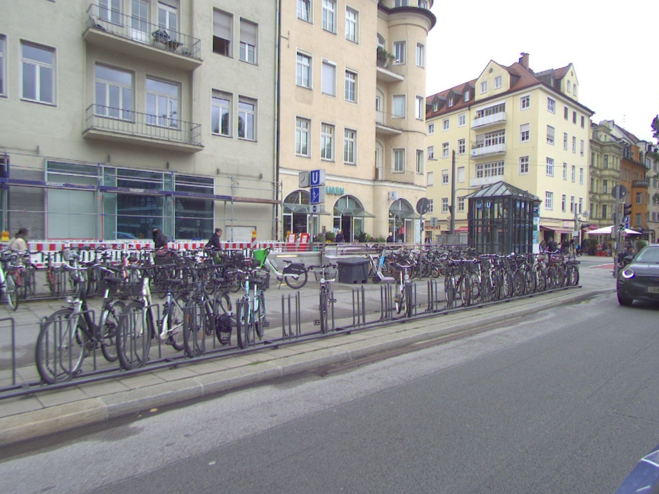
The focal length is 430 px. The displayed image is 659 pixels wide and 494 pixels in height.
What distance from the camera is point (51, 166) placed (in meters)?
17.1

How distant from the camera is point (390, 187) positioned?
98.2ft

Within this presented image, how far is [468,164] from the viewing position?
55520mm

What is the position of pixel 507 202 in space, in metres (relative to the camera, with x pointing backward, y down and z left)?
(-20.86, -2.04, -8.28)

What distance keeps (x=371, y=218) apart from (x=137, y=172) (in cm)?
1564

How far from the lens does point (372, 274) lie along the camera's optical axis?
16079mm

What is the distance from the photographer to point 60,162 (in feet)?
54.8

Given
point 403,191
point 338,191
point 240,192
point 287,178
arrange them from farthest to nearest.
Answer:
point 403,191, point 338,191, point 287,178, point 240,192

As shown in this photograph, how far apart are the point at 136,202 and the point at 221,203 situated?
4.29m

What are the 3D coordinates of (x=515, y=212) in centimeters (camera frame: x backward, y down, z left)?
(-2131, -160, -886)

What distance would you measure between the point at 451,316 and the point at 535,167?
150 feet

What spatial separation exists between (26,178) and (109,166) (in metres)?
3.05

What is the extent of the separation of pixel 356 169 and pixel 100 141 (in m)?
15.6

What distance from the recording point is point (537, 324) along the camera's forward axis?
816cm

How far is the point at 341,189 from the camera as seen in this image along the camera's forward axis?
27368 millimetres

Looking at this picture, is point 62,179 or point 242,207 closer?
point 62,179

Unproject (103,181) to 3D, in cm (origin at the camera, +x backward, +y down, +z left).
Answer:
(-1781, -266, 952)

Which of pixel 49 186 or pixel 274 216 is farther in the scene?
pixel 274 216

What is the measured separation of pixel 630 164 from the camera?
231ft

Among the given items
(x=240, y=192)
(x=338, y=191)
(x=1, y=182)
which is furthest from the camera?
(x=338, y=191)

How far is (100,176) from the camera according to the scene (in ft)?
58.0

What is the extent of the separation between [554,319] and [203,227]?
1583cm

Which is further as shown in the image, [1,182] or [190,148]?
[190,148]
